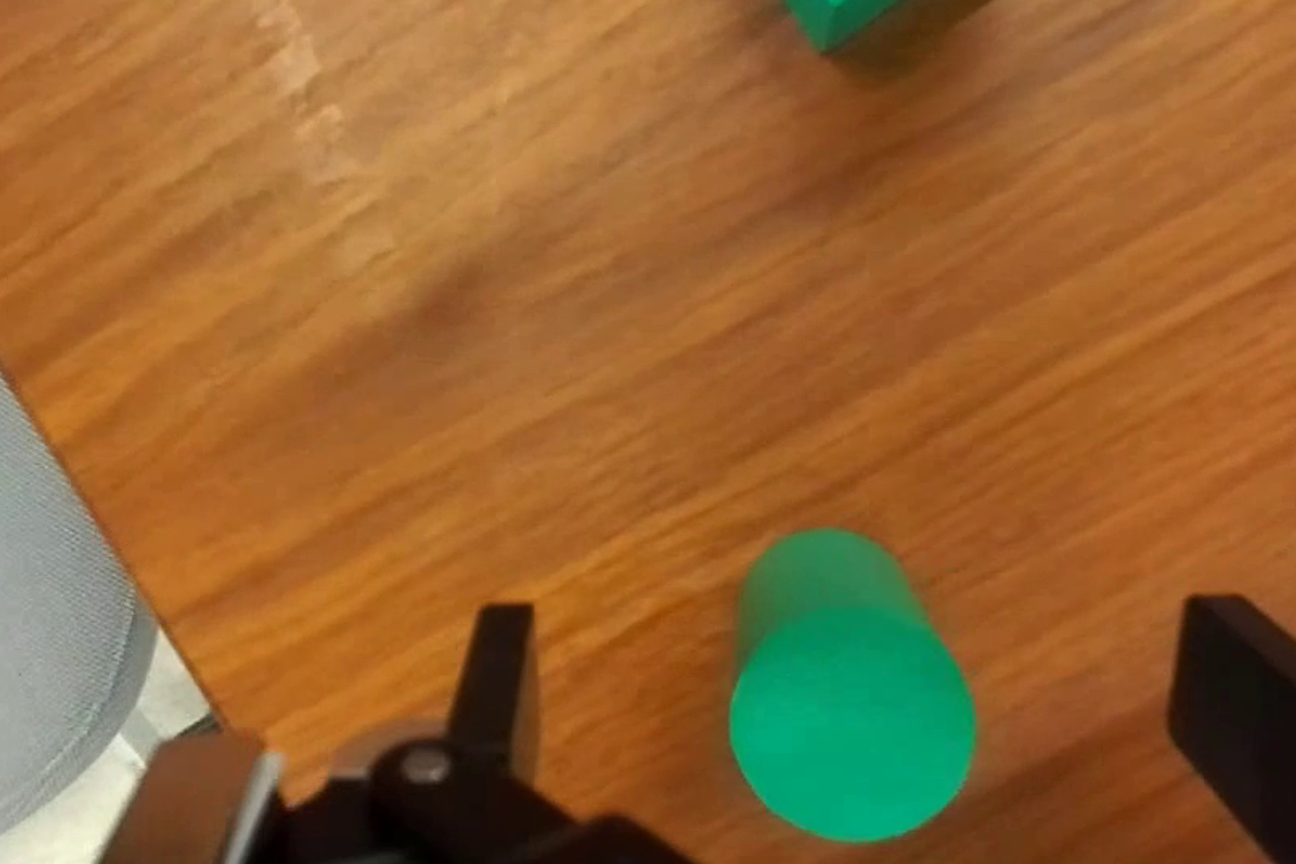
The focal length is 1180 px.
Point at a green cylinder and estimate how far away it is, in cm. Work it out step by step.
Position in the image: (852, 715)
Opposite edges: (735, 750), (935, 632)
Apparent span = √((935 − 735)² + (750 − 632)²) = 232 px
True span ≈ 2.7 cm
Depth = focal length × true span / apparent span = 1180 × 2.7 / 232 = 13.7 cm
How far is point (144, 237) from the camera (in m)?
0.202
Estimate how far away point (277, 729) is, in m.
0.211
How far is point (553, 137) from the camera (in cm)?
19.2
